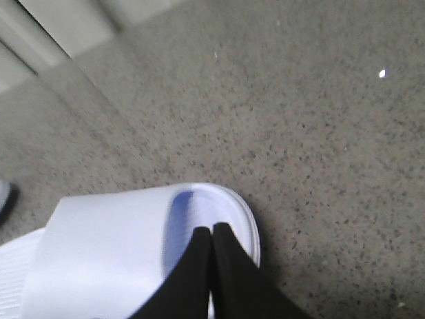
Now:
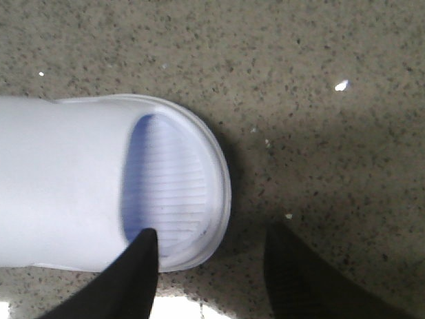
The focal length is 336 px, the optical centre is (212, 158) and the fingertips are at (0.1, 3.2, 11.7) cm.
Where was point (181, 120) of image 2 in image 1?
[212, 189]
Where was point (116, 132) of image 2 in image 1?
[159, 203]
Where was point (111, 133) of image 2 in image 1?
[155, 204]
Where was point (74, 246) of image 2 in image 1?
[123, 294]
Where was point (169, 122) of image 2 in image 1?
[205, 195]
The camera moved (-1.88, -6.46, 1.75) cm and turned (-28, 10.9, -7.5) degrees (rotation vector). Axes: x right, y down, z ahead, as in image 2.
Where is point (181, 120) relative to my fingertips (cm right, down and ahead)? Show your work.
In image 1: (212, 189)
Lens distortion: small
Corrected for the turn = (212, 189) rotated by (28, -10.9, 7.5) degrees = (151, 11)
Parallax in y = 11 - 120 = -109 px
Pixels from centre = 11 - 158 = -147 px
Depth = (focal length * move down - pixels from centre * move ahead) / parallax = (336 * (-6.46) - (-147) * 1.75) / (-109) = (-2170.56 - (-257.25)) / (-109) = -1913.31 / (-109) = 17.6 cm
Right of the camera = (x - centre x) * depth / focal length = (181 - 212) * 17.6 / 336 = -1.6 cm
Down from the camera = (y - centre y) * depth / focal length = (120 - 158) * 17.6 / 336 = -2.0 cm
Offset = (right, down, depth) - fingertips = (-1.6, -2.0, 17.6) - (0.1, 3.2, 11.7) = (-1.7, -5.2, 5.9) cm
Between the fingers? no
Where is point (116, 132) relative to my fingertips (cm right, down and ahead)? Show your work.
In image 1: (159, 203)
Lens distortion: small
Corrected for the turn = (159, 203) rotated by (28, -10.9, 7.5) degrees = (89, 18)
Parallax in y = 18 - 132 = -114 px
Pixels from centre = 18 - 158 = -140 px
Depth = (focal length * move down - pixels from centre * move ahead) / parallax = (336 * (-6.46) - (-140) * 1.75) / (-114) = (-2170.56 - (-245)) / (-114) = -1925.56 / (-114) = 16.9 cm
Right of the camera = (x - centre x) * depth / focal length = (116 - 212) * 16.9 / 336 = -4.8 cm
Down from the camera = (y - centre y) * depth / focal length = (132 - 158) * 16.9 / 336 = -1.3 cm
Offset = (right, down, depth) - fingertips = (-4.8, -1.3, 16.9) - (0.1, 3.2, 11.7) = (-4.9, -4.5, 5.2) cm
Between the fingers? no
